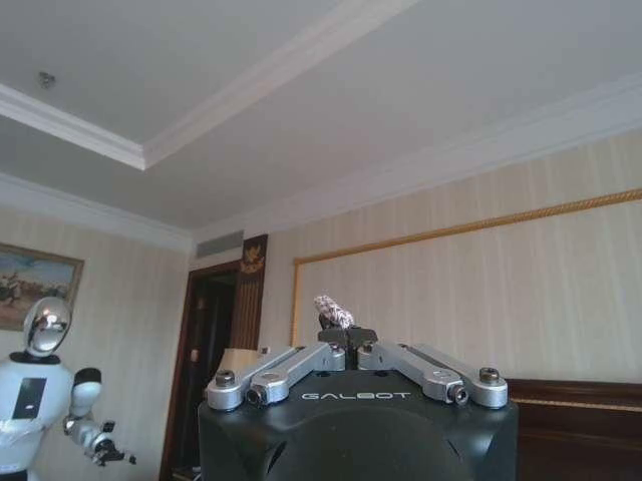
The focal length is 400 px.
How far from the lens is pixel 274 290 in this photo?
3071 millimetres

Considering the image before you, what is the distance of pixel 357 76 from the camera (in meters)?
1.84

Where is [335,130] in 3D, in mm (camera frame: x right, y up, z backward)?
(68, 662, -2264)

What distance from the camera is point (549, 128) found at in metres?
1.99

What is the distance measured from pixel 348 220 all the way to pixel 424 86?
1.09m

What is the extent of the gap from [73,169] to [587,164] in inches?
126.51

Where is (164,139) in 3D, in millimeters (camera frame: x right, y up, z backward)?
(-1048, 699, -2581)

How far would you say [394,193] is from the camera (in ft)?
8.33

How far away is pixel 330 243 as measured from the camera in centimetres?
281.0

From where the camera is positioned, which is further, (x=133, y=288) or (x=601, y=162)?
(x=133, y=288)

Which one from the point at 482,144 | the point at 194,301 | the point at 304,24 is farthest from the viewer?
the point at 194,301

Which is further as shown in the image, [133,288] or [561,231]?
[133,288]

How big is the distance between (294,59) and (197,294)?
8.842ft

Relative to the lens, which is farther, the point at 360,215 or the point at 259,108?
the point at 360,215

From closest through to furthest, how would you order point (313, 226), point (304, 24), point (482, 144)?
point (304, 24)
point (482, 144)
point (313, 226)

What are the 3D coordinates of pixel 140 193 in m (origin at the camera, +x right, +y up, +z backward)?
(-1.488, 0.425, -3.202)

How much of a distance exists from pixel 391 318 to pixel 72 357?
2568mm

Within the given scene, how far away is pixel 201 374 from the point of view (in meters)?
3.76

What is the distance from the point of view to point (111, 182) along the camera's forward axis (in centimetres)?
303.4

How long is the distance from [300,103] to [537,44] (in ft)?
3.58

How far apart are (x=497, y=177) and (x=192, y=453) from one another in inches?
134.15

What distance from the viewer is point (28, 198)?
121.13 inches

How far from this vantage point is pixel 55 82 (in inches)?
83.81
